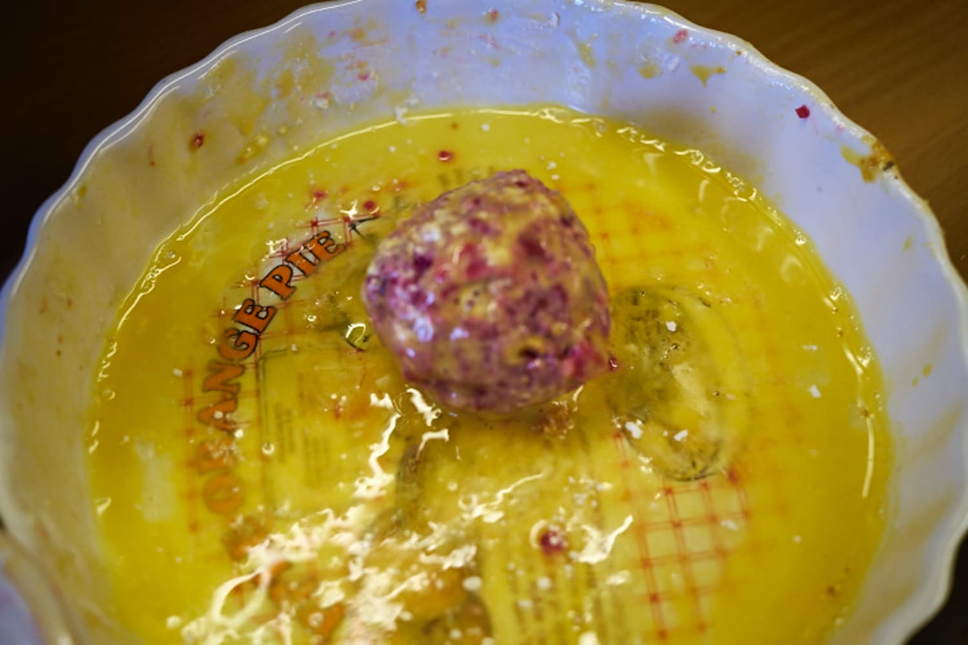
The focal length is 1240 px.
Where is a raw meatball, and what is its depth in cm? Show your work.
Position in the image: (491, 296)
Edges: (381, 244), (607, 350)
Apparent span = √((607 - 381)² + (350 - 244)²) = 250 px
Physical span ≈ 5.5 cm
Depth = focal length × physical span / apparent span = 1240 × 5.5 / 250 = 27.3 cm
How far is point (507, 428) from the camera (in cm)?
30.7
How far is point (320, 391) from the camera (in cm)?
31.4
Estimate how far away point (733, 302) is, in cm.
32.6
